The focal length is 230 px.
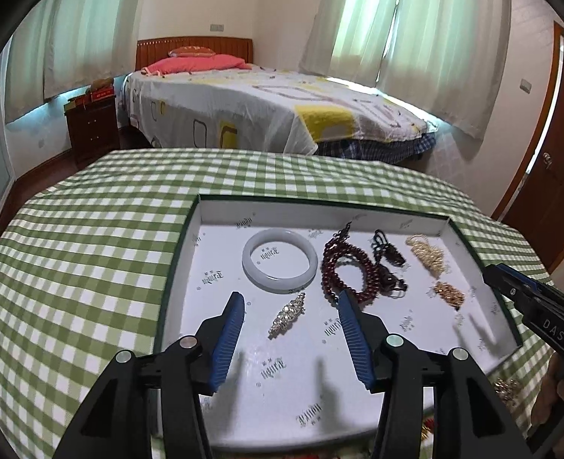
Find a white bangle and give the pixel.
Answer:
(278,260)

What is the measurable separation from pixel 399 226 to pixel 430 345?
15.4 centimetres

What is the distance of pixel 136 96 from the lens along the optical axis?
1.148 metres

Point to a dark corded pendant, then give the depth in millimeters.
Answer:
(394,254), 229 millimeters

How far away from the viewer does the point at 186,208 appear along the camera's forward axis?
0.257 m

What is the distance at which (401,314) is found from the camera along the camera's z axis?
0.183 meters

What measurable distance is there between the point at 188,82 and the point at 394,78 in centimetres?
140.5

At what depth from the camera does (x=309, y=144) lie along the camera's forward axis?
1.530ft

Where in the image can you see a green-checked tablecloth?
(85, 258)

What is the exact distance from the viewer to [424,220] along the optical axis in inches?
10.48

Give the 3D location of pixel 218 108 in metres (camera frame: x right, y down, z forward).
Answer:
(-0.192, -0.359, 0.602)

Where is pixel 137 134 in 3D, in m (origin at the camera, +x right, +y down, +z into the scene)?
(-1.277, -0.839, 1.623)

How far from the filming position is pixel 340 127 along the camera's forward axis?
1.809 ft

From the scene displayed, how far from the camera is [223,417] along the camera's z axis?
0.352ft

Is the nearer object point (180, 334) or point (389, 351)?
point (389, 351)

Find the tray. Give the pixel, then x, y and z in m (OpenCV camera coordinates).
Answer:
(364,214), at (0.094, -0.018, 0.253)

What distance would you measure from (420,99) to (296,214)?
161.3 centimetres

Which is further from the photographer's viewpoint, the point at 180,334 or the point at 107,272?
the point at 107,272

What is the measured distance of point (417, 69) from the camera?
3.666 feet

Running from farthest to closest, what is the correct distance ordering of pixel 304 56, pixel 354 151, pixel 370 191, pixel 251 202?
pixel 304 56
pixel 354 151
pixel 370 191
pixel 251 202

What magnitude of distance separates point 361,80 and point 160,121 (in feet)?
4.738
